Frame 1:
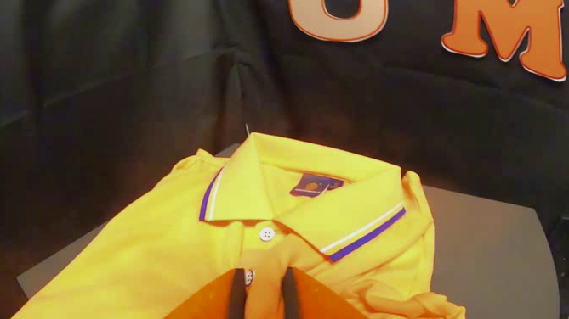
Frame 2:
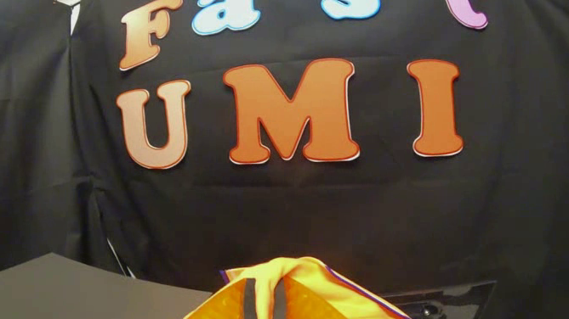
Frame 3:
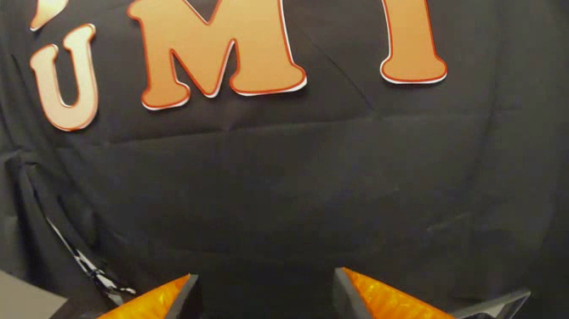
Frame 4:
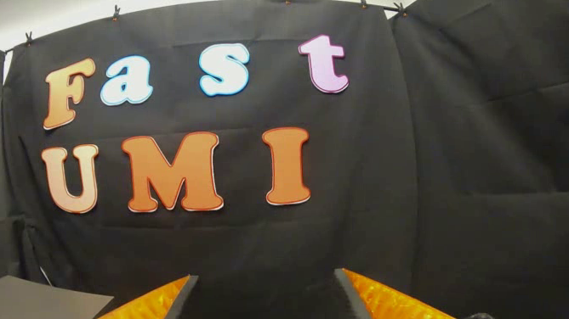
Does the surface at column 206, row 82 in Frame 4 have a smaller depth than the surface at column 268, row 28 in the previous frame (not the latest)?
no
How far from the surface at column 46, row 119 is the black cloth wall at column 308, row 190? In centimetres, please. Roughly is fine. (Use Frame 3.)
82
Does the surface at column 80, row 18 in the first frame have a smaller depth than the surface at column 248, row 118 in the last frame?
yes
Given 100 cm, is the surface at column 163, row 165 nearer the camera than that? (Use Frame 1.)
yes
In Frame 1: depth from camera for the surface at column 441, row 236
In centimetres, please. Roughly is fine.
23
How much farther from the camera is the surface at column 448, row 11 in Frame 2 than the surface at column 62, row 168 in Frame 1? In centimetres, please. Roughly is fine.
19
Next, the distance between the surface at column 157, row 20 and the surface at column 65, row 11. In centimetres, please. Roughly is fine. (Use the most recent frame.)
65
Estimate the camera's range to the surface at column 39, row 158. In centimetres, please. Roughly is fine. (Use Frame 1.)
42
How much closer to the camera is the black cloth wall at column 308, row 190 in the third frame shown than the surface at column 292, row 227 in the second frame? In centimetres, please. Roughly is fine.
16
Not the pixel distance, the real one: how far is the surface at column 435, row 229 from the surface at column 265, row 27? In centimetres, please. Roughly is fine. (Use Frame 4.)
122
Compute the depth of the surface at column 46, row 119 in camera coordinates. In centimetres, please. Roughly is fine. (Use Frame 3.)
60
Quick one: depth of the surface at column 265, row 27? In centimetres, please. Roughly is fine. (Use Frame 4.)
106
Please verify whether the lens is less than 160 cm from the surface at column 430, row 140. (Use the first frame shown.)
yes
